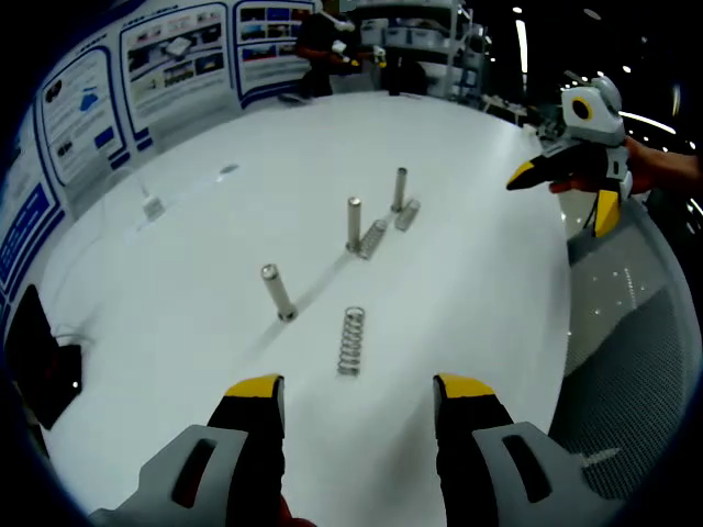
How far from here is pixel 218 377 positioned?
0.146 metres

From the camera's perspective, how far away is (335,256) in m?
0.231

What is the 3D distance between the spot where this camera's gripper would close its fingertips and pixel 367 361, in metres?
0.049

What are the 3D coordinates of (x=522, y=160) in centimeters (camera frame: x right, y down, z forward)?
(48.8, -31.6, 49.8)

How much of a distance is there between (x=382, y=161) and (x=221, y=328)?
36.1 centimetres

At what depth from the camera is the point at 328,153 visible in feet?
1.347

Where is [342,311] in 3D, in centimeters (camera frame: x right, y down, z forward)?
(-1.1, 3.5, 19.1)

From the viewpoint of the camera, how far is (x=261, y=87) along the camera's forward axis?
1586 millimetres

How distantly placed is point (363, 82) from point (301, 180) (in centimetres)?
139.4

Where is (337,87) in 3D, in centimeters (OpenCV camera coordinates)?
(-10.6, -110.4, 110.1)

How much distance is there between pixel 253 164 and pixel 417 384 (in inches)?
17.50

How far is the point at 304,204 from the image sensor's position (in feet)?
0.952

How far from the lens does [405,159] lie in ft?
1.306

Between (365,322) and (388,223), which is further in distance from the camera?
(388,223)

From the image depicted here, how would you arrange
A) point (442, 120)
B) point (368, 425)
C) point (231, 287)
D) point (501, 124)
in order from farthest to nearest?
1. point (501, 124)
2. point (442, 120)
3. point (231, 287)
4. point (368, 425)

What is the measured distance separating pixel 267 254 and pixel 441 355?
0.626 feet

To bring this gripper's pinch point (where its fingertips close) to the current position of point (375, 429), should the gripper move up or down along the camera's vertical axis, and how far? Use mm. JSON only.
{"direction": "down", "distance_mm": 49}

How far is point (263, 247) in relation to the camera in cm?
23.8

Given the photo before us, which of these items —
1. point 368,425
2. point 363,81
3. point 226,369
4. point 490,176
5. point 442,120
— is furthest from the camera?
point 363,81

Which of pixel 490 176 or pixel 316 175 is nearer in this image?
pixel 316 175

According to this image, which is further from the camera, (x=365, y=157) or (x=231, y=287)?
(x=365, y=157)

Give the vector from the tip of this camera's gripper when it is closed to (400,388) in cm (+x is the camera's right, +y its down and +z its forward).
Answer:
(2.9, 2.7, 3.4)

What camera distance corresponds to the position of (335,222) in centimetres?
26.6

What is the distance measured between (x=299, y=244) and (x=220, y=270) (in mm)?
91

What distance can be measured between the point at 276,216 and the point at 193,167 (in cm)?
36.1

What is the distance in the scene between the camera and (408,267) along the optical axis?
0.223 metres

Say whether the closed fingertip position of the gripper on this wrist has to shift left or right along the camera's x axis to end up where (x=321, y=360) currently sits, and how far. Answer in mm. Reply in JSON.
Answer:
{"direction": "left", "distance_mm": 29}
